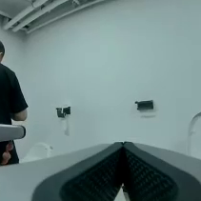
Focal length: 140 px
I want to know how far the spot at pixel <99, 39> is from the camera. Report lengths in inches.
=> About 67.3 in.
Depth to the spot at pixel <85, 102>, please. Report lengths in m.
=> About 1.883 m.
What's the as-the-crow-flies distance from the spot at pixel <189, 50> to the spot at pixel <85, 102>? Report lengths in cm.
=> About 137.0 cm.
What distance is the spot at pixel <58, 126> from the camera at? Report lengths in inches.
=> About 86.2 in.
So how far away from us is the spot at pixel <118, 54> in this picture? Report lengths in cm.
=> About 158.3 cm.
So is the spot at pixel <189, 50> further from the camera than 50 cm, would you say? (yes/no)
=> Yes.
